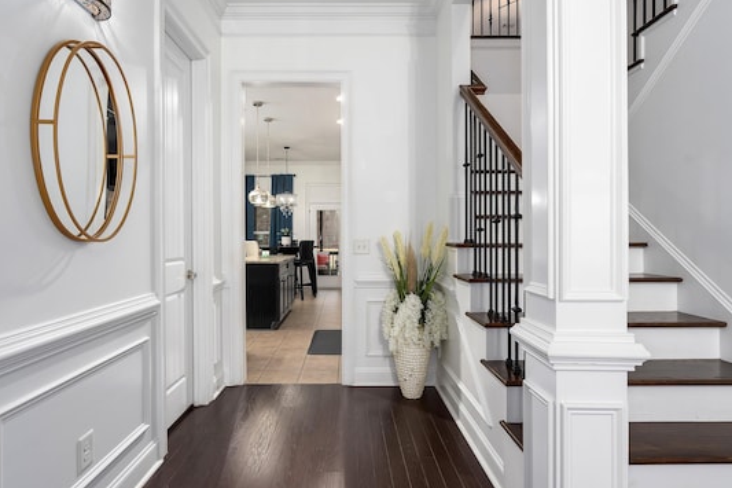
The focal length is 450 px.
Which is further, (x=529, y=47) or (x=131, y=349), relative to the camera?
(x=131, y=349)

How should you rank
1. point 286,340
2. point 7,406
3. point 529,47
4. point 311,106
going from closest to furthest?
1. point 7,406
2. point 529,47
3. point 286,340
4. point 311,106

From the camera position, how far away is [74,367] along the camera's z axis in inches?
61.6

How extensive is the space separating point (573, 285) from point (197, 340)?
2.41 metres

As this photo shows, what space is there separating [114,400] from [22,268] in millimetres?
785

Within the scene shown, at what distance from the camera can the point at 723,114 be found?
2.13 metres

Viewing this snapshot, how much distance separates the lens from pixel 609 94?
1423mm

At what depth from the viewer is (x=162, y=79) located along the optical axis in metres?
2.53

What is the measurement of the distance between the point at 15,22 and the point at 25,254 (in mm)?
682

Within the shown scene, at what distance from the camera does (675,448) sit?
65.0 inches

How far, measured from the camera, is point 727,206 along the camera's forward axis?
6.91 feet

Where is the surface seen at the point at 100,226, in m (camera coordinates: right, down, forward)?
(-1.03, -0.07, 1.71)

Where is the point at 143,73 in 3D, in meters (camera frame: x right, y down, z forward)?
(-1.06, -0.81, 2.12)

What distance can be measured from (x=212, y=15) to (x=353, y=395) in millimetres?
2860

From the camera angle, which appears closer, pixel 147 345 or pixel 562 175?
pixel 562 175

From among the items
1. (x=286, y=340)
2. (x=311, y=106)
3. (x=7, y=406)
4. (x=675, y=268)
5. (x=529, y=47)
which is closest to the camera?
(x=7, y=406)

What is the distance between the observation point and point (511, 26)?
4.87 m

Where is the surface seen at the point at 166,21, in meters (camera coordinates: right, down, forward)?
(-1.09, -1.22, 2.44)

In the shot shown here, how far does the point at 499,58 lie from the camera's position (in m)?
4.11

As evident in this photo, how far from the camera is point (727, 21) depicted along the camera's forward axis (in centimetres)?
212

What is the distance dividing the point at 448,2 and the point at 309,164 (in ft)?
24.5

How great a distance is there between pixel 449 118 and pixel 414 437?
1985 millimetres

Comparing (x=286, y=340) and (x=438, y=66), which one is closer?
(x=438, y=66)
